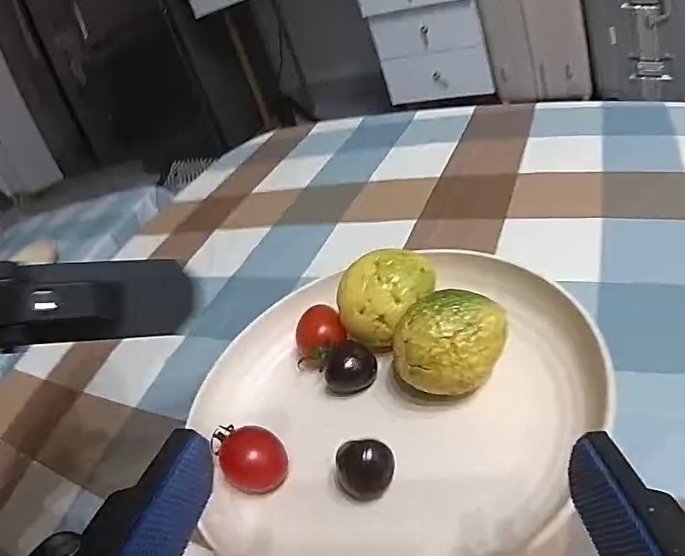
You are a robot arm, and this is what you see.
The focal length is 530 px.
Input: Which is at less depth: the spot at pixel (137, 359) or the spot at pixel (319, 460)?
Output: spot at pixel (319, 460)
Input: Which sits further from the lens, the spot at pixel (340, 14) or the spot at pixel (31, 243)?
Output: spot at pixel (340, 14)
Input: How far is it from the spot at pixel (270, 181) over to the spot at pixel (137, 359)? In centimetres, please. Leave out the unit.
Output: 25.9
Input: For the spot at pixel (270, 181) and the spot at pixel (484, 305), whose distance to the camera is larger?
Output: spot at pixel (270, 181)
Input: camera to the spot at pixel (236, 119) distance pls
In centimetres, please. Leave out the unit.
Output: 216.9
